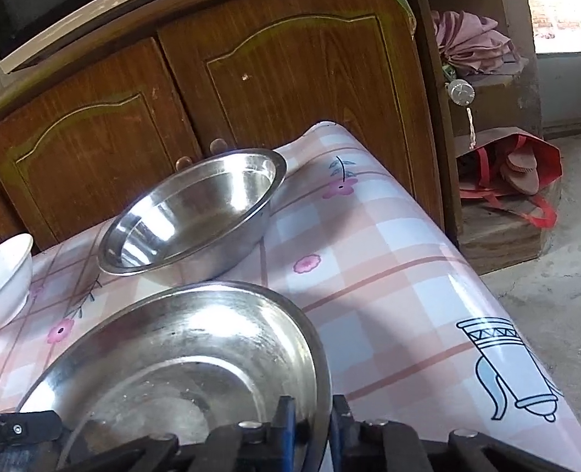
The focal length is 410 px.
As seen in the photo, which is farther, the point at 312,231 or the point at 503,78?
the point at 503,78

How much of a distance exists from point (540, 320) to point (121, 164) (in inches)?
32.12

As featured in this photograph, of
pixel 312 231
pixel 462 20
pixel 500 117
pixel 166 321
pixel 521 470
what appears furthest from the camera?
pixel 500 117

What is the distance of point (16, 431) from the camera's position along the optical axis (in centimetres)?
15.4

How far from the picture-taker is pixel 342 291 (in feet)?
0.776

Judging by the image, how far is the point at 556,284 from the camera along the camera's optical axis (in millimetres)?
742

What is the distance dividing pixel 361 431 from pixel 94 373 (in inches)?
7.18

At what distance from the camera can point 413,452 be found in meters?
0.074

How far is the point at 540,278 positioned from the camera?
769mm

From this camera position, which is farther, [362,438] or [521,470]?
[362,438]

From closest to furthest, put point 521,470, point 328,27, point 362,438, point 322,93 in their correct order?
point 521,470 < point 362,438 < point 328,27 < point 322,93

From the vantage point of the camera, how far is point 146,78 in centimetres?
57.3

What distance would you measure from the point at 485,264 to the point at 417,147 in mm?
341

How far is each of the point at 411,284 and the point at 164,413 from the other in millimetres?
149

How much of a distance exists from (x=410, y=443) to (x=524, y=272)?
2.869 ft

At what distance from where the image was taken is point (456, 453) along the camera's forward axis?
0.074 metres

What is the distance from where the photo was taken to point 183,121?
61.2cm

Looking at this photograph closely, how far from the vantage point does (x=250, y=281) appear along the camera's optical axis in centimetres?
28.2

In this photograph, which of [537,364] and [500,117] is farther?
[500,117]

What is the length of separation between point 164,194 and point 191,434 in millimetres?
259

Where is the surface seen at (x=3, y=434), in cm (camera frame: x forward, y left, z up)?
(15.2, 14.9, -9.2)

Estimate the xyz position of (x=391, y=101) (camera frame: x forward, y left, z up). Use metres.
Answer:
(0.629, -0.160, 0.223)

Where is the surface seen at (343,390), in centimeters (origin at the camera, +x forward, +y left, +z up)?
(17.9, -2.5, -7.1)
